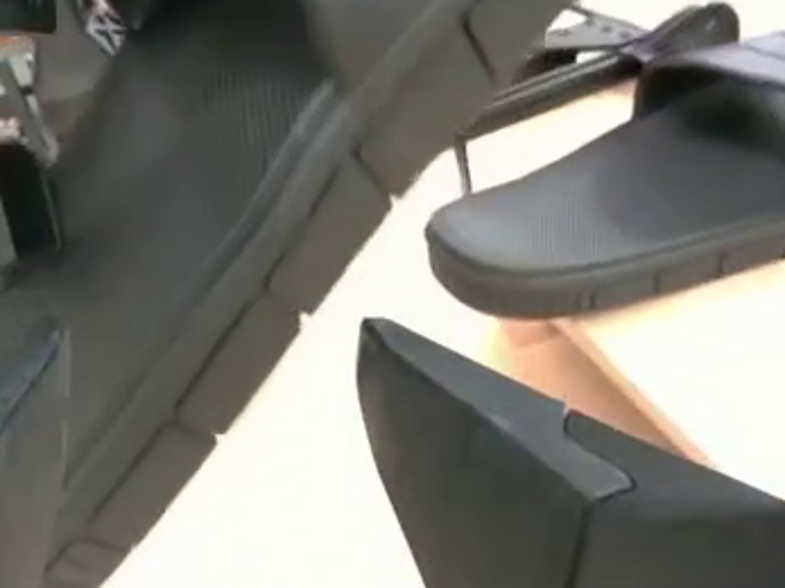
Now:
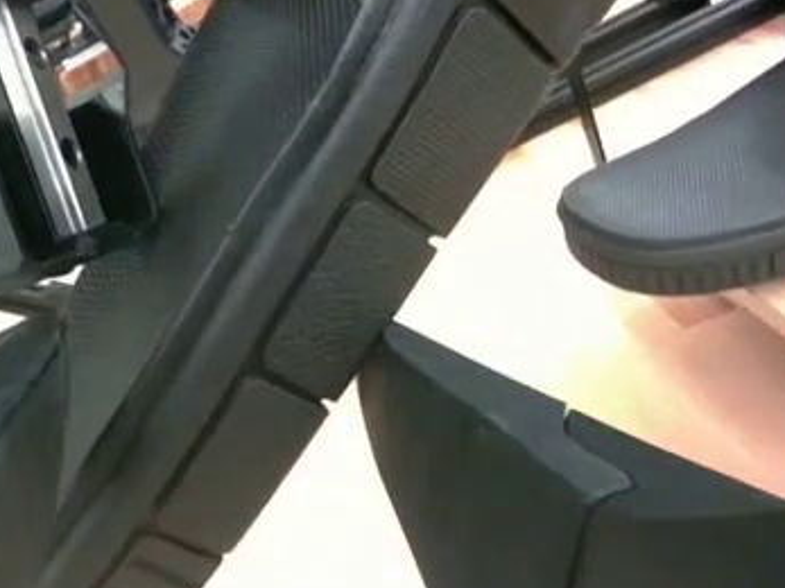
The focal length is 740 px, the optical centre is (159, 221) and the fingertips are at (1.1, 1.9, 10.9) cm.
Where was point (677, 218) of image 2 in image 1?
[528, 250]
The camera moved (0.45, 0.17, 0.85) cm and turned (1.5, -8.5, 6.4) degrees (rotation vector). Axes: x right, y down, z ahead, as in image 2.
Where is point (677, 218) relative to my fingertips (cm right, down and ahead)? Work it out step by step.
Same point in image 1: (528, 250)
Lens distortion: small
With the camera's turn undone = (528, 250) rotated by (-1.5, 8.5, -6.4) degrees = (680, 221)
Shift in x = 680 - 677 = 3 px, too small to triangulate
Depth ≈ 27.4 cm
Right of the camera ≈ 19.5 cm
Down from the camera ≈ -0.1 cm
From the fingertips = (right, down, depth) - fingertips = (19.5, -0.1, 27.4) - (1.1, 1.9, 10.9) = (18.4, -2.0, 16.5) cm
Between the fingers? no
